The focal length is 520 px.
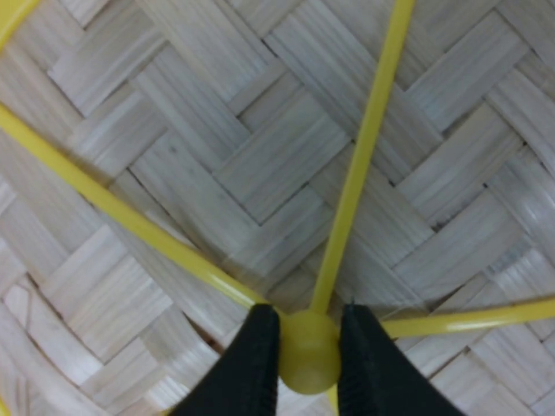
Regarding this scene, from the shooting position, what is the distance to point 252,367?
8.7cm

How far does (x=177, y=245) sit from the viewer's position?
0.433ft

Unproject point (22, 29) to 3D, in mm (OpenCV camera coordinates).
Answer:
(-61, -43, 129)

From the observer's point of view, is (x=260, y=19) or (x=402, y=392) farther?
(x=260, y=19)

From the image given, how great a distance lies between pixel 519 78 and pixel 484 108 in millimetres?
11

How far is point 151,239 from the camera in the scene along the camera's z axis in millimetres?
132

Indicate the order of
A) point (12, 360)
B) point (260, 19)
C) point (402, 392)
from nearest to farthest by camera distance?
point (402, 392)
point (260, 19)
point (12, 360)

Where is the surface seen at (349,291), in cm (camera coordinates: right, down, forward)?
(1.8, 2.1, 12.9)

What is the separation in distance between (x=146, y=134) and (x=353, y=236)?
5.6 centimetres

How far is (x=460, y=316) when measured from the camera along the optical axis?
129 millimetres

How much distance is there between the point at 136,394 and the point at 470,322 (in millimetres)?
88

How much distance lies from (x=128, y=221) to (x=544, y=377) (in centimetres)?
11.6

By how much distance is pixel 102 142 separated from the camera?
0.131 meters

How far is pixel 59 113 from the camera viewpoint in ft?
0.431

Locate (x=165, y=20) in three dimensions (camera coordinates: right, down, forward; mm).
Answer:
(-26, -44, 125)

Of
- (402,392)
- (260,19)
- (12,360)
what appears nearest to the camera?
(402,392)

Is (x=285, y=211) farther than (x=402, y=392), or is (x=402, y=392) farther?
(x=285, y=211)

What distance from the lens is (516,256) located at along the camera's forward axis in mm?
127

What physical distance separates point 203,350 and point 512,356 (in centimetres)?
8.0

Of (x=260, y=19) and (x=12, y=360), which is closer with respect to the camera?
(x=260, y=19)

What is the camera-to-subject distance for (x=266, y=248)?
0.130 meters

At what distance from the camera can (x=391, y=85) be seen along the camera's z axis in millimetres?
124

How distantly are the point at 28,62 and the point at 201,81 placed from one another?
4.3 cm
